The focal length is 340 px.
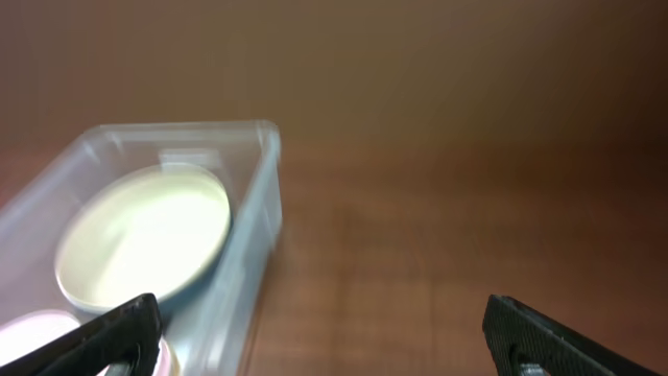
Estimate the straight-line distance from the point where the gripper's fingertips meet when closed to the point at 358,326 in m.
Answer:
0.303

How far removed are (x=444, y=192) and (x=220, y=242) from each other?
333 mm

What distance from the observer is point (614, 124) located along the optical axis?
56.1 centimetres

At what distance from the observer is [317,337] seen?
0.367m

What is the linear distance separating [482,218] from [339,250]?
0.206 meters

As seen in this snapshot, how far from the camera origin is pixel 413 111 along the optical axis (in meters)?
0.576

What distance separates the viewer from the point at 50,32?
53.5cm

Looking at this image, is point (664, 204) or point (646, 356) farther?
point (664, 204)

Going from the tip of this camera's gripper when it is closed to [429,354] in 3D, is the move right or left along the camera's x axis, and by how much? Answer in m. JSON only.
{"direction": "right", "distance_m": 0.101}

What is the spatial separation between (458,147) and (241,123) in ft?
1.295

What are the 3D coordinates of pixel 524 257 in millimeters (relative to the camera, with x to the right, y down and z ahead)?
(243, 88, 421)

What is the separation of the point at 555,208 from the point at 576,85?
0.204 meters

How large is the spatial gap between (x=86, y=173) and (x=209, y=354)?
34.5 centimetres

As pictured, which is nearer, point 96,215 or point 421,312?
point 421,312

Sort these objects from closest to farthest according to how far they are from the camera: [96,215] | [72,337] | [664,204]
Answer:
[72,337], [96,215], [664,204]

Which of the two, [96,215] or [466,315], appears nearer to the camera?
[466,315]

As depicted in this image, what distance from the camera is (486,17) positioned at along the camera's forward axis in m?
0.467

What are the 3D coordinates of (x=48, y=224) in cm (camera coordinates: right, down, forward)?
(-33.0, 4.3, 39.2)

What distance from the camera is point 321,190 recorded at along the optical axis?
0.547m

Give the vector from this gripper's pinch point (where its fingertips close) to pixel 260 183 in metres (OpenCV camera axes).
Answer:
(-0.077, -0.039, 0.276)

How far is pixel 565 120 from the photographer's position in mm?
563

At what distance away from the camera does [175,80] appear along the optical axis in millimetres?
575

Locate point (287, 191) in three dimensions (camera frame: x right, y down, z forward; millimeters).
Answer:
(-70, 8, 552)

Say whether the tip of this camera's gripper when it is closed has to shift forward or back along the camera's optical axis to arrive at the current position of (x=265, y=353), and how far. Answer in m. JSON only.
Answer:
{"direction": "forward", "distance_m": 0.263}

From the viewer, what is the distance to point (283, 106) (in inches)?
23.27

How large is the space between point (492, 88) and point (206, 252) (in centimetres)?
49.2

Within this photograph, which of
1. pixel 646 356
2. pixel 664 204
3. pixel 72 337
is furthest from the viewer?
pixel 664 204
